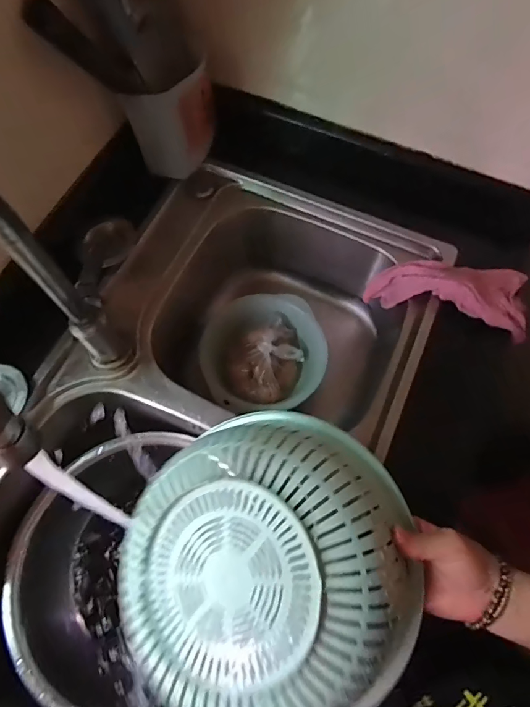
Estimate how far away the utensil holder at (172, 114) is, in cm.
60.0
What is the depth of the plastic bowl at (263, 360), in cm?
67.6
